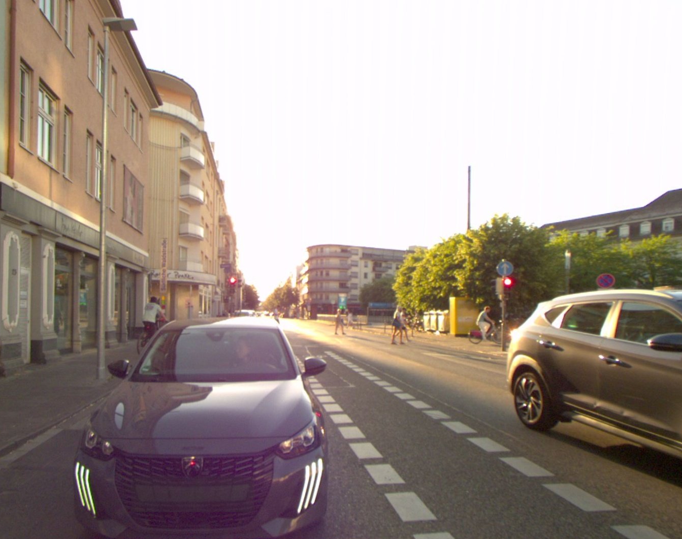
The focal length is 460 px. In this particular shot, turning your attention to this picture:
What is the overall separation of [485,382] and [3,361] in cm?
1011

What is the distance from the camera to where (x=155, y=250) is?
114 feet

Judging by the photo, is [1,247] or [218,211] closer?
[1,247]

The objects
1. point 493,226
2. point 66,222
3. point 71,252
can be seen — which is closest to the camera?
point 66,222

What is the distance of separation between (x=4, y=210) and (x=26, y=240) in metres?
1.48

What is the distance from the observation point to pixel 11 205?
861 centimetres

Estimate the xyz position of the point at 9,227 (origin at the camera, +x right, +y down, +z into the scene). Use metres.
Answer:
(-6.68, -0.88, 8.45)

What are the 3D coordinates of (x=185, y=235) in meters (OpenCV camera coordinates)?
(-12.83, -2.74, 36.43)

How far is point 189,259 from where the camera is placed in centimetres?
3872

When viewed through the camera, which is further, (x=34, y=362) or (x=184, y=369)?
(x=34, y=362)

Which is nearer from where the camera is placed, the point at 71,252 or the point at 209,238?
the point at 71,252

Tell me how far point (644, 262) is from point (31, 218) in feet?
304

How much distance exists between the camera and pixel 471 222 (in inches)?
1253

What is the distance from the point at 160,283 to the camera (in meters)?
35.4

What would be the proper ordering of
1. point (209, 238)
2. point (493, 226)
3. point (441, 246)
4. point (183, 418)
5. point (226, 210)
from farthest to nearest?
point (226, 210) → point (209, 238) → point (441, 246) → point (493, 226) → point (183, 418)

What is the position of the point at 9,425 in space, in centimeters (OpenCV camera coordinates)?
(-443, 207, 538)

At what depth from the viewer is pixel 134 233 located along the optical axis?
59.7 feet

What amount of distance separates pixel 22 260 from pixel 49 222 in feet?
3.85

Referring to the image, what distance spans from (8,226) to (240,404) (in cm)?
800

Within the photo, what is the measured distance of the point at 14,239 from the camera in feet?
28.4

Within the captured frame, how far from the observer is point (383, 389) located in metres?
9.36

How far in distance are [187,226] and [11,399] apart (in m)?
30.9

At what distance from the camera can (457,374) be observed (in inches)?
460
